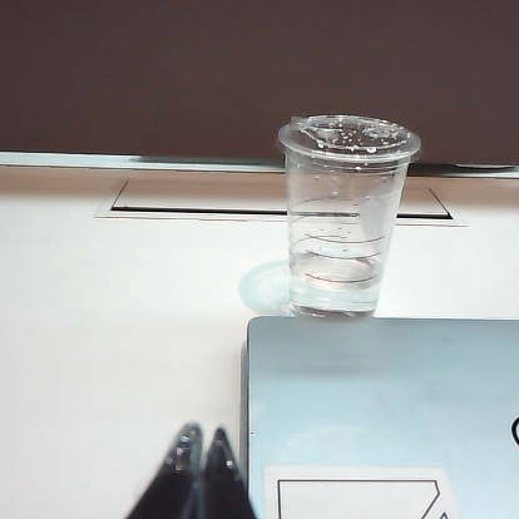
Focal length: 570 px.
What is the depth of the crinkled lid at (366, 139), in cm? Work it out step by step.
Real size ≈ 9.2 cm
Edge pixels: (278, 134), (420, 143)
Size in pixels = √((420 − 278)² + (143 − 134)²) = 142 px
Depth = focal length × real size ÷ size in pixels = 570 × 9.2 ÷ 142 = 36.9 cm
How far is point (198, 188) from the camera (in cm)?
68.2
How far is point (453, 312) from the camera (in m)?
0.451
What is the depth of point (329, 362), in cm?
36.0
